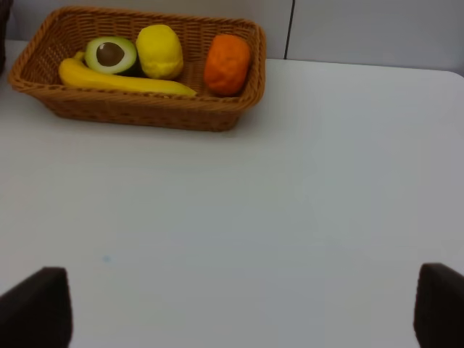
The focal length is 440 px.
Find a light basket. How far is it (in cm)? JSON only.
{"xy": [138, 113], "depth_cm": 52.7}
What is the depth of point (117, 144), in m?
0.536
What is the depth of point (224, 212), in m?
0.471
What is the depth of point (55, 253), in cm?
42.8
